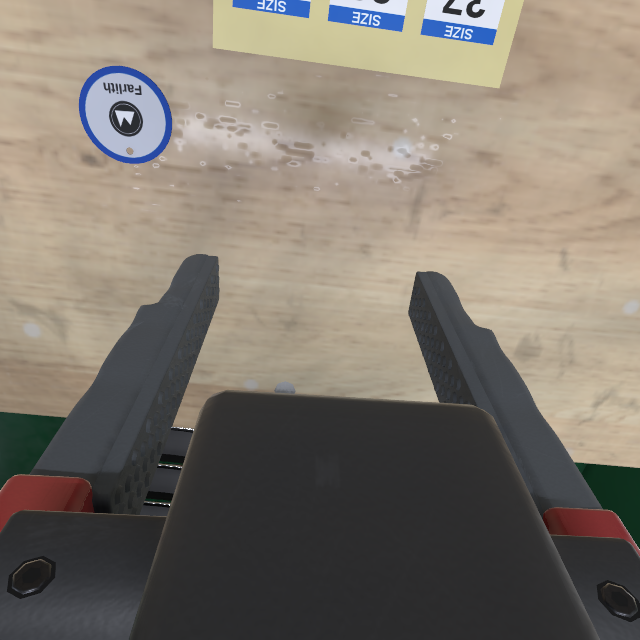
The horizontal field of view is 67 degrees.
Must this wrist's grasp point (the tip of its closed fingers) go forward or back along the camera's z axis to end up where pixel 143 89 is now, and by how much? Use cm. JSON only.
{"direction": "forward", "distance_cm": 10.2}

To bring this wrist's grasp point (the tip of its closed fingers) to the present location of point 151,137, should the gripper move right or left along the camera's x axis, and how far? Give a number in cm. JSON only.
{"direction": "left", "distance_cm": 9.8}

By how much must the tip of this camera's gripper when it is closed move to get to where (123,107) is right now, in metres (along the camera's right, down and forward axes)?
(-0.111, -0.109, 0.106)

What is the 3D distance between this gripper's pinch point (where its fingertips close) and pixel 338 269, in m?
0.161

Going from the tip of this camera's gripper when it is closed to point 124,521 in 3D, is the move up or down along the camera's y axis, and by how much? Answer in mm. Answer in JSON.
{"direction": "down", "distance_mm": 37}

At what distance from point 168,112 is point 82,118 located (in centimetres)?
5.0

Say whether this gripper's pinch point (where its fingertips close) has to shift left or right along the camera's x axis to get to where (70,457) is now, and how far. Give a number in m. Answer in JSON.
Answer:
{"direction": "left", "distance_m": 0.041}

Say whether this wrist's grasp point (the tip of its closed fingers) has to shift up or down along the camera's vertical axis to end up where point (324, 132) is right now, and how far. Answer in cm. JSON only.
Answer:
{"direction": "up", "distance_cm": 9.8}

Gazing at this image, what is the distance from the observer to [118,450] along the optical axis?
0.084 meters

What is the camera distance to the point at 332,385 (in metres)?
0.376

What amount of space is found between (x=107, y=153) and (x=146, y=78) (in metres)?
0.050

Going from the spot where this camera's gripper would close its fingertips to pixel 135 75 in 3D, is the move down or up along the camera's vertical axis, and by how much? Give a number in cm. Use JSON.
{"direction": "up", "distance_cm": 12.3}

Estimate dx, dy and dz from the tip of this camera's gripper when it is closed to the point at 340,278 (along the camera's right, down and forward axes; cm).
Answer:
(1.5, -1.6, 16.2)

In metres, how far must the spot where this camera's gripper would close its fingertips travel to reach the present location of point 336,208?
0.150

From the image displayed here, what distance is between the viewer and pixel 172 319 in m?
0.123

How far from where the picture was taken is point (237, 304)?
340 mm

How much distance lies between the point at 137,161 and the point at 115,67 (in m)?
0.050

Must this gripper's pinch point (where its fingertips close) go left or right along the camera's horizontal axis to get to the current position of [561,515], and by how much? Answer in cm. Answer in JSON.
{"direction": "right", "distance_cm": 4.0}

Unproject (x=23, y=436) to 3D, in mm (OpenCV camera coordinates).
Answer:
(-904, 355, 1470)

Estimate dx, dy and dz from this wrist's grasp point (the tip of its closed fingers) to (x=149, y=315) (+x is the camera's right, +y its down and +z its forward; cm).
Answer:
(-4.2, 1.1, -4.5)
